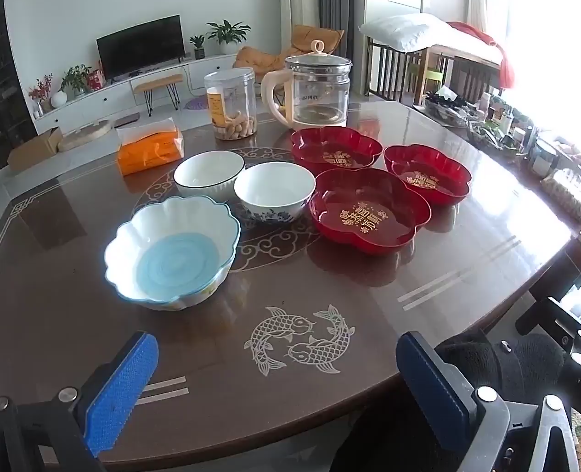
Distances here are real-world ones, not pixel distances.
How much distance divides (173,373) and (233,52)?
3.03 metres

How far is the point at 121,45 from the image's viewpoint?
1955 mm

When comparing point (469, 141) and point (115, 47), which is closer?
point (469, 141)

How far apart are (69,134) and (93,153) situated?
780 millimetres

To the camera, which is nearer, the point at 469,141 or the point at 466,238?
the point at 466,238

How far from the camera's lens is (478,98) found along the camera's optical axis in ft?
8.14

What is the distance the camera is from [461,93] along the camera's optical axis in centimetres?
267.8

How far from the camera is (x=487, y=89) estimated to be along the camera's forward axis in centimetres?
229.4

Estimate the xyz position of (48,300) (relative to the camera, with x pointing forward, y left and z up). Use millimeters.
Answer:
(306, 369, -93)

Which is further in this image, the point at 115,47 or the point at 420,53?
the point at 115,47

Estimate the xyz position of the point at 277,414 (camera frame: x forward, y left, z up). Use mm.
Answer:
(228, 10, -168)

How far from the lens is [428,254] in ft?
1.22

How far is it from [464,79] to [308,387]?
370.1 centimetres

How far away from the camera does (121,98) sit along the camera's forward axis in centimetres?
220.2

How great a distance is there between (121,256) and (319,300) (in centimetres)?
25.9

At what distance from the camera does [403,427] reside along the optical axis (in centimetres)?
20.9

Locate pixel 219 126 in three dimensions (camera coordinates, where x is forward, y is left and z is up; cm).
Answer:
(59.9, 15.9, 25.1)

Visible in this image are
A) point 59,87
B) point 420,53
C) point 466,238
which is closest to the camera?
point 466,238

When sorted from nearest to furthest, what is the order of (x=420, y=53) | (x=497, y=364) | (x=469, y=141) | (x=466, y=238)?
(x=497, y=364) < (x=466, y=238) < (x=469, y=141) < (x=420, y=53)

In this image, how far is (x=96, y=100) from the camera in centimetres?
208.6

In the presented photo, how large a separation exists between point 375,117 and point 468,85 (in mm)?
2970

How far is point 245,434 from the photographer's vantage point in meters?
0.21

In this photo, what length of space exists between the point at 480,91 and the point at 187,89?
3224 mm
